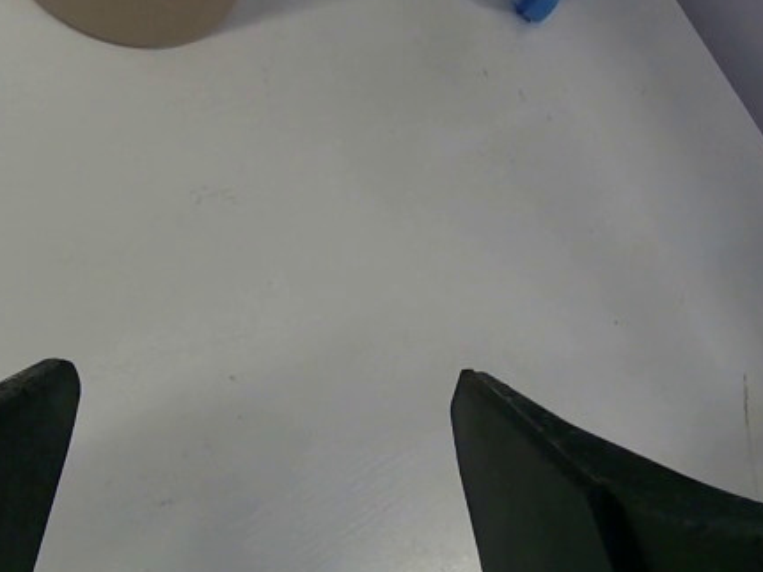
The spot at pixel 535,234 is 0 cm above the work surface.
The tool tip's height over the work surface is 24 cm.
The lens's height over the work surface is 38 cm.
